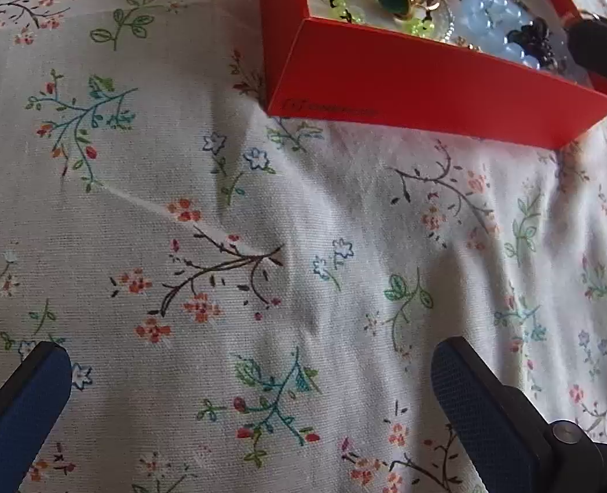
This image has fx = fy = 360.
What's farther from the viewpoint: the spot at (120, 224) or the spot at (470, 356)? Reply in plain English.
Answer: Looks like the spot at (120, 224).
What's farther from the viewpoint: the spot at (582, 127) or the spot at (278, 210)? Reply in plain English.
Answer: Looks like the spot at (582, 127).
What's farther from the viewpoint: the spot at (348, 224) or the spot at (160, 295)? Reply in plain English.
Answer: Looks like the spot at (348, 224).
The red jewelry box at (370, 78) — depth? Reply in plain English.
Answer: I'd say 14.9cm.
